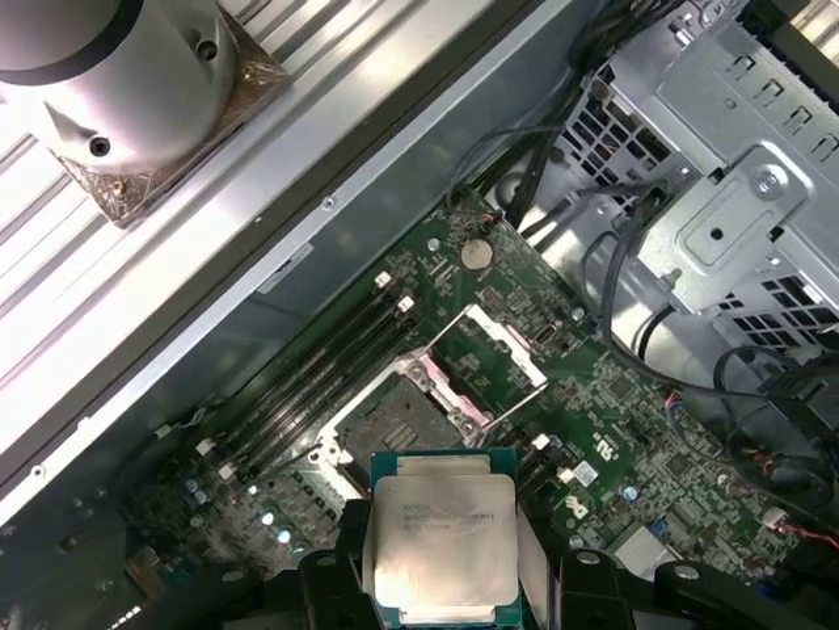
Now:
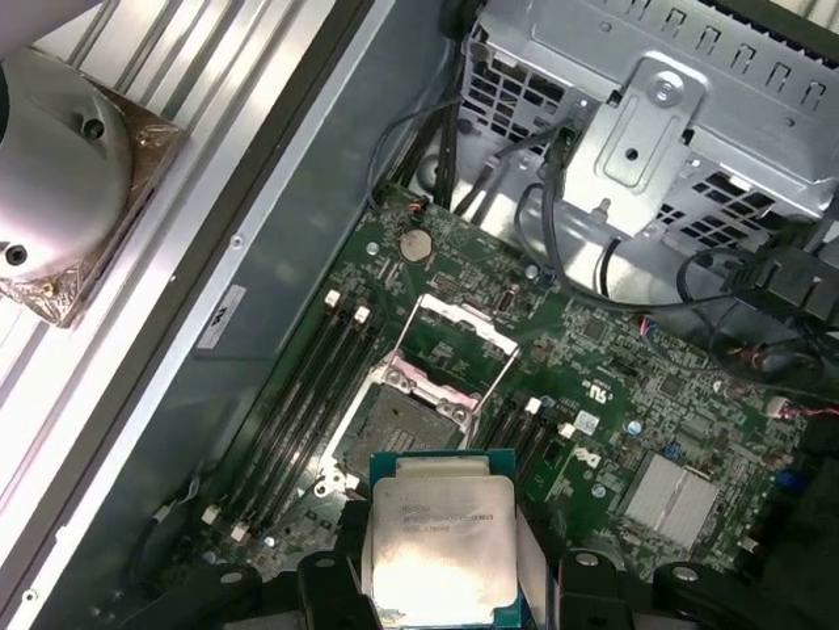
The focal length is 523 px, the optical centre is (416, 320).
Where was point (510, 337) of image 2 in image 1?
[541, 370]
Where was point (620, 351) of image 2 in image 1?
[639, 416]
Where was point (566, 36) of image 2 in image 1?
[689, 101]
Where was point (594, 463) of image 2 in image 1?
[580, 515]
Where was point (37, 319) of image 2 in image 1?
[98, 212]
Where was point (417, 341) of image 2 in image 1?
[448, 346]
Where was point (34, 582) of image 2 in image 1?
[46, 459]
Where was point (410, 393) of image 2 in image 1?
[427, 392]
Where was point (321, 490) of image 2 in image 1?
[315, 457]
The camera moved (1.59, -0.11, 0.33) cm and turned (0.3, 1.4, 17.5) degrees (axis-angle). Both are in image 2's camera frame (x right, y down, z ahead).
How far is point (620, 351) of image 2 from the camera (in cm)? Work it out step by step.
Same point in image 1: (639, 416)
Lens distortion: small
Without the rotation = (639, 416) rotated by (-0.3, -1.4, -17.5) degrees = (643, 349)
Disparity in x = 643 - 620 = 23 px
Pixels from centre = 643 - 416 = 227 px
Depth = (focal length * move right - pixels from centre * move ahead) / disparity = (523 * 1.59 - 227 * 0.33) / 23 = (831.57 - 74.91) / 23 = 756.66 / 23 = 32.9 cm
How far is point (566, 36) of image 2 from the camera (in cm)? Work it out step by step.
Same point in image 1: (689, 101)
Lens distortion: small
Without the rotation = (689, 101) rotated by (-0.3, -1.4, -17.5) degrees = (596, 37)
Disparity in x = 596 - 566 = 30 px
Pixels from centre = 596 - 416 = 180 px
Depth = (focal length * move right - pixels from centre * move ahead) / disparity = (523 * 1.59 - 180 * 0.33) / 30 = (831.57 - 59.4) / 30 = 772.17 / 30 = 25.7 cm
